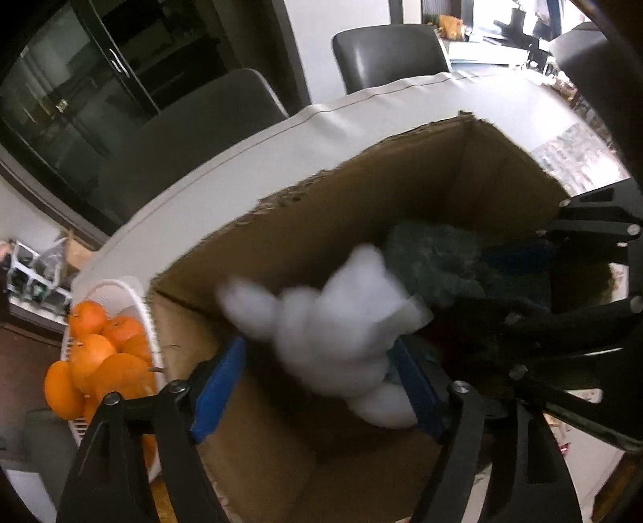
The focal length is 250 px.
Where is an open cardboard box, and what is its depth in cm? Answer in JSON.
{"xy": [322, 209], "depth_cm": 13.3}
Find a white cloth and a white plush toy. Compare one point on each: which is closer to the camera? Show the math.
White cloth: pixel (241, 153), depth ≈ 36.3 cm
White plush toy: pixel (334, 322), depth ≈ 12.2 cm
Compare the depths: 12.2 < 36.3
Closer to the camera: white plush toy
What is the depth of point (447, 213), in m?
0.215
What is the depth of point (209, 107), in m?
0.318
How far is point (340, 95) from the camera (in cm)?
115.5
